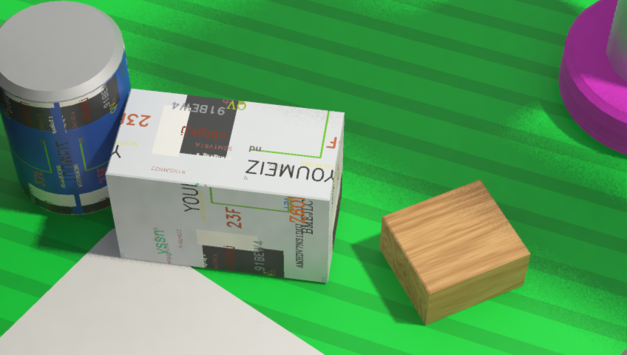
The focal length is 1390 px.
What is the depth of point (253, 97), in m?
0.871
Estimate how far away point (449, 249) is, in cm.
76.2
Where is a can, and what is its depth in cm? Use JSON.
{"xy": [63, 102], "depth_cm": 73.1}
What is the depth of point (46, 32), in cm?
75.4
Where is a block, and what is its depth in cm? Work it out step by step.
Position in the image: (453, 251)
Endpoints: (395, 274), (512, 226)
Span in the image = sqrt((512 - 395)**2 + (274 - 226)**2) = 126 px
True span ~ 7.1 cm
Distance from the camera = focal length * true span / span in the image = 1390 * 7.1 / 126 = 78.3 cm
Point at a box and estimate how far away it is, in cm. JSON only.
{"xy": [227, 184], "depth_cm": 72.8}
